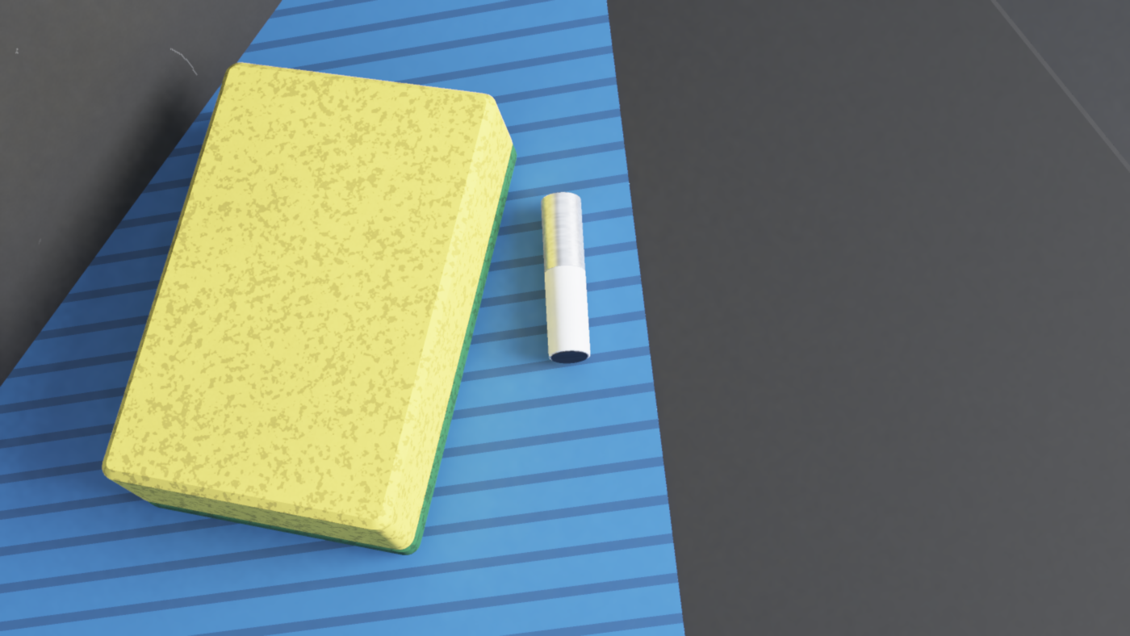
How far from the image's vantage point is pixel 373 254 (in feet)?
1.321

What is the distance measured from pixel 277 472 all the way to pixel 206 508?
0.101 ft

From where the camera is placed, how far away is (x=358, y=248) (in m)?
0.404

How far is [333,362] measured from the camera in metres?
0.394

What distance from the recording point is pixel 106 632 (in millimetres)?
414

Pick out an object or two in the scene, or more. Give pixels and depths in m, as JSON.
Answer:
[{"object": "sponge", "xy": [317, 307], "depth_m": 0.400}]

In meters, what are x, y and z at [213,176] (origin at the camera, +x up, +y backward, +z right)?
(0.036, -0.417, -0.090)

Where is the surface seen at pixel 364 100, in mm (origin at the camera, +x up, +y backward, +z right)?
(56, -418, -51)

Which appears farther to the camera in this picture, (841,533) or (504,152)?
(504,152)

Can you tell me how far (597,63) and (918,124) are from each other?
8.8cm

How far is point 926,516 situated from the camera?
393mm

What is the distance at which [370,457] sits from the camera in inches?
15.15

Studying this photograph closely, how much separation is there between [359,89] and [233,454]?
99mm

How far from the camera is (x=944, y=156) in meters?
0.423

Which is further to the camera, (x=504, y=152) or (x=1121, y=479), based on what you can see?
(x=504, y=152)

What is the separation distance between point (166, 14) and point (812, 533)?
21.3 centimetres

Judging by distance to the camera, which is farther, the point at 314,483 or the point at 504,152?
the point at 504,152

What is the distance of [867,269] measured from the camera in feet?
1.365
